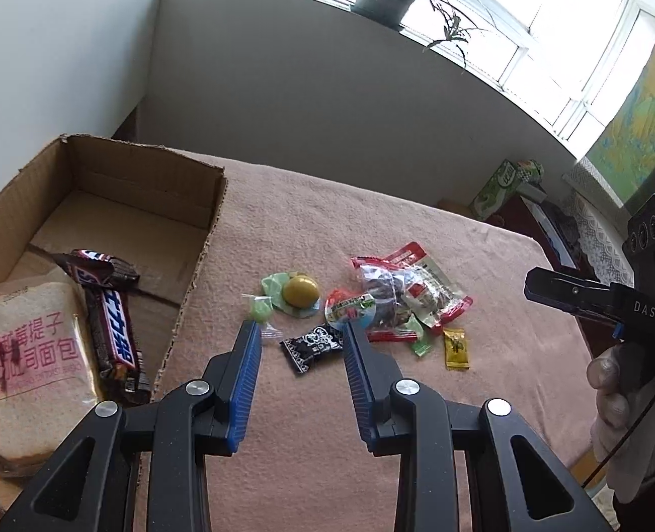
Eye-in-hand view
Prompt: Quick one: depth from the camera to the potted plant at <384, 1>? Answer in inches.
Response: 20.0 in

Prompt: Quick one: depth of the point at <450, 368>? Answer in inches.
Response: 10.6 in

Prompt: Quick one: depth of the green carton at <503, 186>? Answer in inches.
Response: 36.5 in

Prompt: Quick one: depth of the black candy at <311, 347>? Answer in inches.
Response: 8.8 in

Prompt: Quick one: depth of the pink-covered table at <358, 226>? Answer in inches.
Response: 13.5 in

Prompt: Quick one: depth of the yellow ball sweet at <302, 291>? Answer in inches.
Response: 9.6 in

